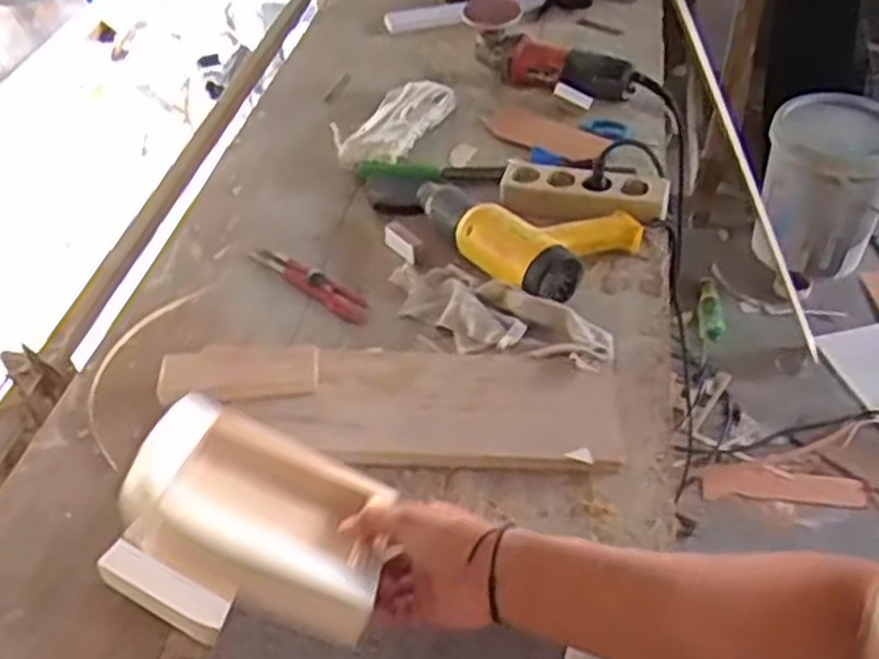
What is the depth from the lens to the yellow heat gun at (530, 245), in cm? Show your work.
Edge pixels: (417, 198), (643, 235)
Actual size parallel to the image plane ~ 25.6 cm
Apparent size = sqrt((643 - 417)**2 + (235 - 198)**2) = 229 px
Focal length ~ 890 px
Depth = focal length * actual size / apparent size = 890 * 25.6 / 229 = 99.5 cm
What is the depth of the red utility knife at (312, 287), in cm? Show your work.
Edge pixels: (255, 250), (366, 317)
Actual size parallel to the image plane ~ 14.6 cm
Apparent size = sqrt((366 - 255)**2 + (317 - 250)**2) = 130 px
Depth = focal length * actual size / apparent size = 890 * 14.6 / 130 = 100.0 cm
